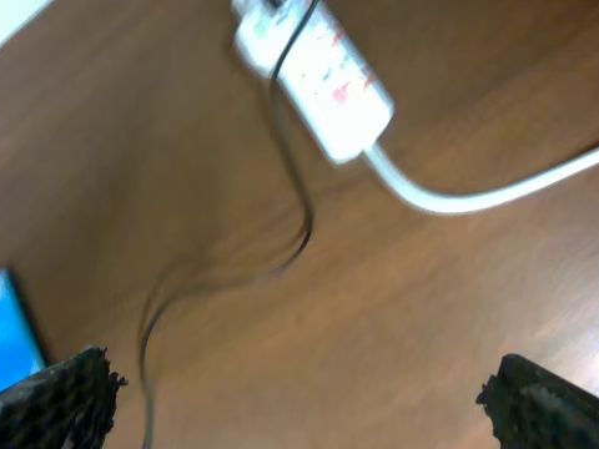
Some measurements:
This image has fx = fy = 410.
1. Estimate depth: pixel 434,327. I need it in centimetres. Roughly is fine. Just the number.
33
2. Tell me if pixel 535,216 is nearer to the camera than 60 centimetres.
yes
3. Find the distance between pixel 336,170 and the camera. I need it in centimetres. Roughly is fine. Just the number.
37
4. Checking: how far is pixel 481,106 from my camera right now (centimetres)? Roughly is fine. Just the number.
33
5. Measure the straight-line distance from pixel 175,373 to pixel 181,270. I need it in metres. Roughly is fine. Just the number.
0.10
